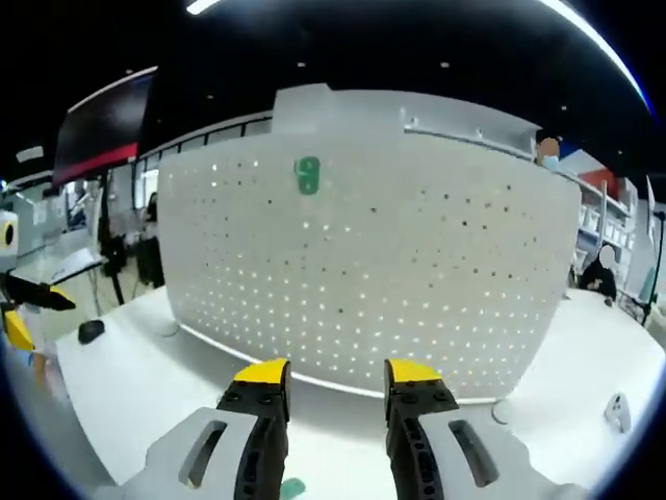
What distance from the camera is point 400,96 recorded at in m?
2.181

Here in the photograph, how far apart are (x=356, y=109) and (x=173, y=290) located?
285.8 cm

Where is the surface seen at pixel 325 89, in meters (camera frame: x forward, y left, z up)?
(2.320, 0.160, 2.256)

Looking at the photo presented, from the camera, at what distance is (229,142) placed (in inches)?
10.03

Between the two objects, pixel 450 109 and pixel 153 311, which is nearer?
pixel 153 311

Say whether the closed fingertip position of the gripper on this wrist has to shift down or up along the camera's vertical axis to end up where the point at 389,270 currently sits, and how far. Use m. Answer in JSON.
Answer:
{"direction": "up", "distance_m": 0.041}

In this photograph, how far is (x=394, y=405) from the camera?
0.066 m

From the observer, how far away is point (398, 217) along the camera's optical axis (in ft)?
0.748

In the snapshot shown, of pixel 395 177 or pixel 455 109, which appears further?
pixel 455 109

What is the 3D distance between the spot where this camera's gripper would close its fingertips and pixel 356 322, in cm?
15.0

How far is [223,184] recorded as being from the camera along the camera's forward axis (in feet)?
0.900

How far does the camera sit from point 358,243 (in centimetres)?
24.7

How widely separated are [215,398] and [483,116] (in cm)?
335.4

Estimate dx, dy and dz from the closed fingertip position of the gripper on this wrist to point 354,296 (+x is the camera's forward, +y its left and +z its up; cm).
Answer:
(13.7, -1.0, 0.8)

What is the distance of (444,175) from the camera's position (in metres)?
0.203

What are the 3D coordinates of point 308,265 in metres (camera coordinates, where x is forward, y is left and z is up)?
(0.270, 0.035, -0.009)

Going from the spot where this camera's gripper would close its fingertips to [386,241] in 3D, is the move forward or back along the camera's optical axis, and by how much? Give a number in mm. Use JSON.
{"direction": "forward", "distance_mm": 110}

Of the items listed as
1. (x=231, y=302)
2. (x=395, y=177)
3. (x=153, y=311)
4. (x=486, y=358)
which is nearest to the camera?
(x=395, y=177)

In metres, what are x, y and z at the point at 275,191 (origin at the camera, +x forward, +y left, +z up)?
(0.256, 0.076, 0.082)

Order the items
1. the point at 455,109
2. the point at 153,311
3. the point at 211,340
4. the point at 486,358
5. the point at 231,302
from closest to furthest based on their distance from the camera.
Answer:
the point at 486,358 < the point at 231,302 < the point at 211,340 < the point at 153,311 < the point at 455,109

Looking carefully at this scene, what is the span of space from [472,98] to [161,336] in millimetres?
3376

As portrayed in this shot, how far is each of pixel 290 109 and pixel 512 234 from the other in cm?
310.1

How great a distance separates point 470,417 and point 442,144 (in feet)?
0.779

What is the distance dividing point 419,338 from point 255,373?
0.756ft

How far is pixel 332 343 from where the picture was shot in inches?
11.52

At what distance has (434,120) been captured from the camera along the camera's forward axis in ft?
7.100

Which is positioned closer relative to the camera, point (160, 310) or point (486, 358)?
point (486, 358)
